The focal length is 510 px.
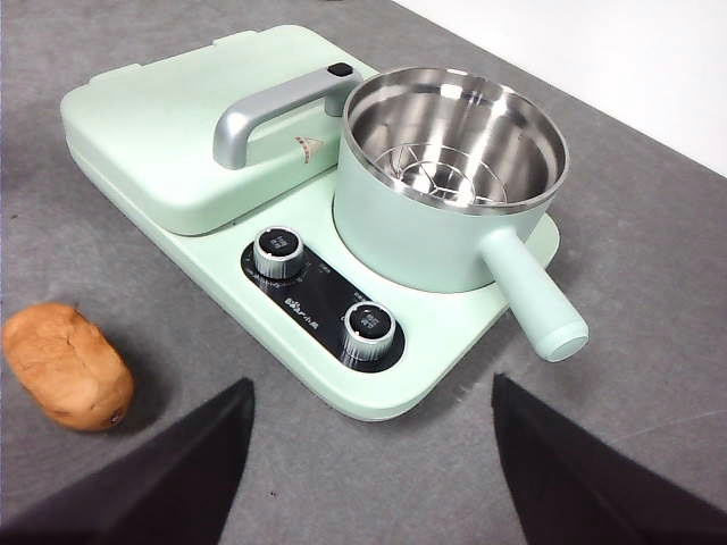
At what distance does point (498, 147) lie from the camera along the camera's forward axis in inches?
15.43

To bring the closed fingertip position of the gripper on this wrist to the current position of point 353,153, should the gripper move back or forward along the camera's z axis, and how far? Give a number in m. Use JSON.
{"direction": "forward", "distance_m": 0.205}

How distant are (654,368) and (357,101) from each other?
32.2 centimetres

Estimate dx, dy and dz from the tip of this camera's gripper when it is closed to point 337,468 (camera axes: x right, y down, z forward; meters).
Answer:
(-0.023, 0.098, 0.208)

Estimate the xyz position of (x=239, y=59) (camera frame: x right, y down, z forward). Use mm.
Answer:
(-119, -188, 458)

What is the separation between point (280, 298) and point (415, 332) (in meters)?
0.093

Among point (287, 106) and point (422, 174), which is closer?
point (287, 106)

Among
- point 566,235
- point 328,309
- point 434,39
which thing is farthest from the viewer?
point 434,39

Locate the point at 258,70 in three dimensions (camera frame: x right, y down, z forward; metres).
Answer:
(-0.100, -0.176, 0.451)

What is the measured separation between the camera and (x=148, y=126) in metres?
0.380

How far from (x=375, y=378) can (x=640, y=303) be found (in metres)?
0.291

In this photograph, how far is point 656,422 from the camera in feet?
1.284

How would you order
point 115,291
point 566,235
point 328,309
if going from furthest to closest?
point 566,235 → point 115,291 → point 328,309

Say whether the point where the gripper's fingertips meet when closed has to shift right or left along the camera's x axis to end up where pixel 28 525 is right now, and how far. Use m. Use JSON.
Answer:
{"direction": "left", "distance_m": 0.046}

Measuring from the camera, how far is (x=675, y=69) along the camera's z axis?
61.9 centimetres

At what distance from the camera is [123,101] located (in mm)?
394

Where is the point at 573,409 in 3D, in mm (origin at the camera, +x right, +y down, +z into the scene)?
(151, 105, 388)

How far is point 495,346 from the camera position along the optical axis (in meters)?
0.414

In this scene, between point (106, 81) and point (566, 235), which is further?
point (566, 235)

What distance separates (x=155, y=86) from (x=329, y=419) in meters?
0.295

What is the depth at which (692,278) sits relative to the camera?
0.505m

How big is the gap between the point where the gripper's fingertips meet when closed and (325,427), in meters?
0.239

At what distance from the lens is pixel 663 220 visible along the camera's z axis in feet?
1.832

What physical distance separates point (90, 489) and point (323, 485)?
0.876ft

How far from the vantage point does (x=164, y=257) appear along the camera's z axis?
0.419 m

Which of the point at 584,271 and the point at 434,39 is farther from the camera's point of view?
the point at 434,39

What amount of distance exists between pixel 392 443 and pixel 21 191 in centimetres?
37.5
